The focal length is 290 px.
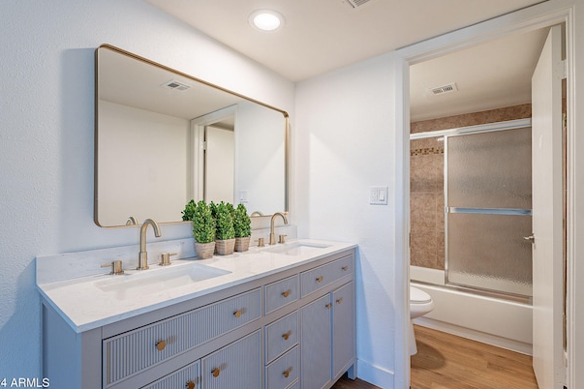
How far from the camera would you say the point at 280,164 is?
7.42 feet

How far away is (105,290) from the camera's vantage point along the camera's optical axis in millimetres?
1127

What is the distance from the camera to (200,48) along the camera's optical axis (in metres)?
1.65

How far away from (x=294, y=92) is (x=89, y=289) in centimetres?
196

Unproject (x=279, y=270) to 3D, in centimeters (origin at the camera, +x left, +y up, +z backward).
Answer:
(6, -36, -136)

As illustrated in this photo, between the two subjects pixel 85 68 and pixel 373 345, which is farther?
pixel 373 345

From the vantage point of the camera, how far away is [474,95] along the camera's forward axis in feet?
8.69

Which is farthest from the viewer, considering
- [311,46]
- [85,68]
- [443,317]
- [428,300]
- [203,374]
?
[443,317]

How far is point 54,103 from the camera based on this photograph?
1142mm

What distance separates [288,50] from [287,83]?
17.5 inches

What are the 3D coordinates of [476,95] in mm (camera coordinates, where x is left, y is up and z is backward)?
(-1688, 905, -2647)

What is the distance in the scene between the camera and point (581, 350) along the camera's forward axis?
133cm

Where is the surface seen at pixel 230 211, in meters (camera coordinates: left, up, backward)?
(0.39, -0.11, -1.80)

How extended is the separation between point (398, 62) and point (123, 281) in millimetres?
1955

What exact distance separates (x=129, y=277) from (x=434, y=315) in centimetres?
269

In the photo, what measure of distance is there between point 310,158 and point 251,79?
0.73m

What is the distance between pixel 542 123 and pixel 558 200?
20.6 inches

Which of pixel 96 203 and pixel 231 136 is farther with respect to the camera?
pixel 231 136

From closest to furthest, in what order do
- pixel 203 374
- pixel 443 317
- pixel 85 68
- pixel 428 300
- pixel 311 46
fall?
1. pixel 203 374
2. pixel 85 68
3. pixel 311 46
4. pixel 428 300
5. pixel 443 317

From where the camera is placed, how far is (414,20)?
158 centimetres

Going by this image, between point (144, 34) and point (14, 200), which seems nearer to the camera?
point (14, 200)

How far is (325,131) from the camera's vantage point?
7.23 feet

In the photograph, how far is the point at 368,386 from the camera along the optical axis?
1889 mm
